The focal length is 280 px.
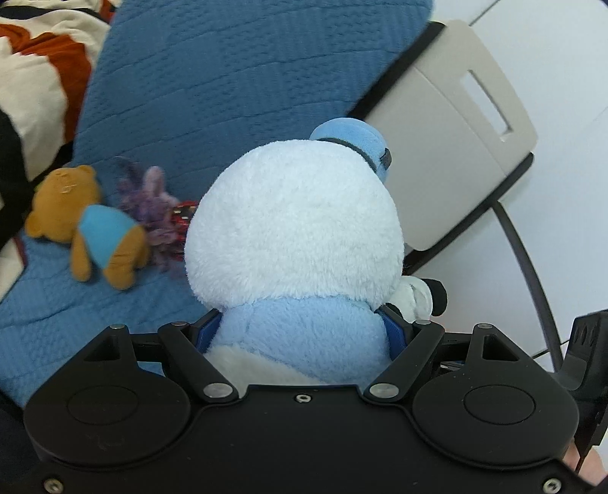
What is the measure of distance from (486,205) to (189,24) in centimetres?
56.2

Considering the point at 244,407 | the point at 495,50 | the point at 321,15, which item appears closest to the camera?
the point at 244,407

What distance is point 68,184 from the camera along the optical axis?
0.943ft

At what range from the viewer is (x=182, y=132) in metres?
0.36

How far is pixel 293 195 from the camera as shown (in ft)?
0.37

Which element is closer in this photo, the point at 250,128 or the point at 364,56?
the point at 364,56

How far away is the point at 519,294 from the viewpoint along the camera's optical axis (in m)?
0.44

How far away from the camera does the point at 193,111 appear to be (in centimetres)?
34.2

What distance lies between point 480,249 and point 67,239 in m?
0.80

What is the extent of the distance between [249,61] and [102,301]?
37.2 centimetres

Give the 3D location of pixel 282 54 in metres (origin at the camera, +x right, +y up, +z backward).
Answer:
(-0.016, 0.219, -0.291)

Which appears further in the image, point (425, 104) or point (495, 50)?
point (495, 50)

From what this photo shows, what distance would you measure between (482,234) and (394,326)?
620 mm

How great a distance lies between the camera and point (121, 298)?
0.34 meters

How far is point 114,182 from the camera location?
0.40 meters

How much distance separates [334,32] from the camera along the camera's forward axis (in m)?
0.27

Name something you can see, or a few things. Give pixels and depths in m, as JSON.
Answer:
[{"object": "brown plush bear", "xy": [83, 224], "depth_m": 0.302}, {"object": "blue quilted cushion", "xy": [228, 83], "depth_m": 0.316}, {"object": "purple fuzzy toy", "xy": [152, 209], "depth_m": 0.365}, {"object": "white plush duck", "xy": [293, 220], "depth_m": 0.112}, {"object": "beige chair", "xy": [455, 125], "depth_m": 0.349}]

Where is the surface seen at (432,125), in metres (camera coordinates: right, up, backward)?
(0.197, 0.160, -0.353)
